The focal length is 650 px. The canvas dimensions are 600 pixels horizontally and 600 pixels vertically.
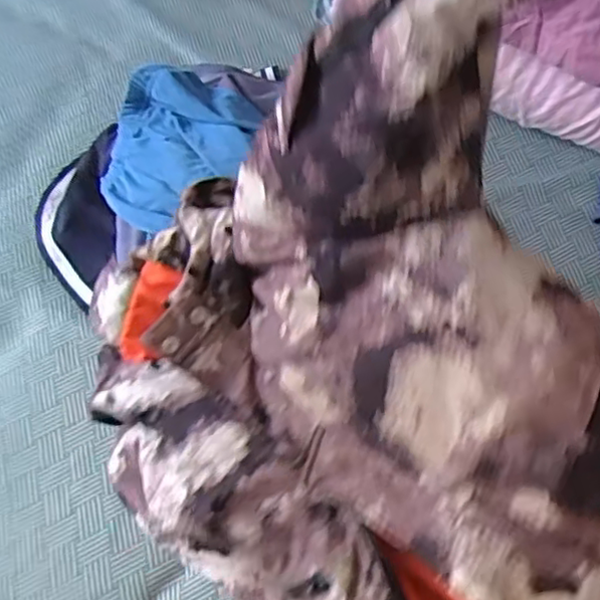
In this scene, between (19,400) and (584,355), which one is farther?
(19,400)

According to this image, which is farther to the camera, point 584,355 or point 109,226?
point 109,226

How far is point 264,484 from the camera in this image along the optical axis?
0.593 m

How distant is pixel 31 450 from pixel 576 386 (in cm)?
62.6

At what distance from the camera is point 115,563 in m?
0.763

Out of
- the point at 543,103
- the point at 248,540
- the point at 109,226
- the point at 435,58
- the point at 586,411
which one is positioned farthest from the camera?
the point at 109,226

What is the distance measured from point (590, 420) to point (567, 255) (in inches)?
15.09

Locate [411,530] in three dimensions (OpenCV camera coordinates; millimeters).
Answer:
(94, 183, 527)

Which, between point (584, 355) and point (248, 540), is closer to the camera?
point (584, 355)

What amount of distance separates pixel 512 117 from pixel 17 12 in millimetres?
753

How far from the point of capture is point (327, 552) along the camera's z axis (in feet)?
1.918

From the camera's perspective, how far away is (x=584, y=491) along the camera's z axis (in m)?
0.470

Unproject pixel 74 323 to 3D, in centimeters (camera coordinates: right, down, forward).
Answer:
(-26.0, 2.4, 86.5)

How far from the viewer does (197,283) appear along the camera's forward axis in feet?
1.969

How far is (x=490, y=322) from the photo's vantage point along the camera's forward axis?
46.0 cm

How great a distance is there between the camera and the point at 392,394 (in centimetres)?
50.3

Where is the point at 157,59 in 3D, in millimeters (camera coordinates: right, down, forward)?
(-200, -360, 1008)

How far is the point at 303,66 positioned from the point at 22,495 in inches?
23.75

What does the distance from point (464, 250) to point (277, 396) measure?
232mm

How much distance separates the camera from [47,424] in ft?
2.728

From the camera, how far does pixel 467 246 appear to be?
1.509ft

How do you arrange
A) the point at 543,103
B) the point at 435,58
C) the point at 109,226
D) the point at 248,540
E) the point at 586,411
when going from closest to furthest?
1. the point at 435,58
2. the point at 586,411
3. the point at 248,540
4. the point at 543,103
5. the point at 109,226

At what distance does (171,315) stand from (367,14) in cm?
31.5
